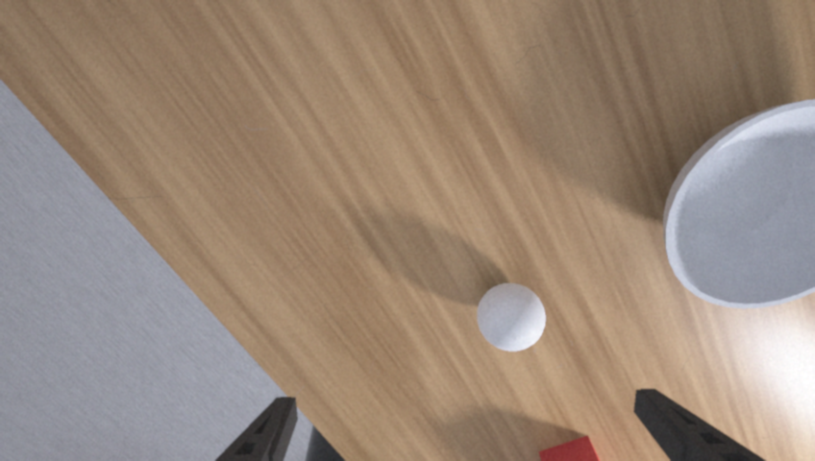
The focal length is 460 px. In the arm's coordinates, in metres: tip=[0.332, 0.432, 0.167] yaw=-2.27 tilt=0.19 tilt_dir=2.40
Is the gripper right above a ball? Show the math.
Ball: at (510, 317)
Going straight down, the gripper lands at: (434, 191)
Error right in the picture ~ 0.039 m
Error up in the picture ~ -0.059 m
Picture right, in the arm's axes = (cos(yaw), sin(yaw)) = (cos(-2.27), sin(-2.27)) = (-0.644, -0.765)
Picture up, in the arm's axes = (-sin(yaw), cos(yaw)) = (0.765, -0.644)
Move = error right * picture right + error up * picture up = 0.039 * (-0.644, -0.765) + (-0.059) * (0.765, -0.644) = (-0.070, 0.008) m
Target = tip + move = (0.332, 0.432) + (-0.070, 0.008) = (0.262, 0.440) m
Distance to move = sqrt((-0.070)**2 + 0.008**2) = 0.070 m
Lined up (within 0.02 m)? 0.070 >= 0.02, so no
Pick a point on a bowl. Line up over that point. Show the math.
Bowl: at (748, 211)
Going straight down, the gripper lands at: (434, 191)
Error right in the picture ~ 0.171 m
Error up in the picture ~ -0.014 m
Picture right, in the arm's axes = (cos(yaw), sin(yaw)) = (cos(-2.27), sin(-2.27)) = (-0.644, -0.765)
Picture up, in the arm's axes = (-sin(yaw), cos(yaw)) = (0.765, -0.644)
Move = error right * picture right + error up * picture up = 0.171 * (-0.644, -0.765) + (-0.014) * (0.765, -0.644) = (-0.121, -0.122) m
Target = tip + move = (0.332, 0.432) + (-0.121, -0.122) = (0.211, 0.310) m
Distance to move = sqrt((-0.121)**2 + (-0.122)**2) = 0.172 m
Lined up before the move (within 0.02 m)? 0.172 >= 0.02, so no
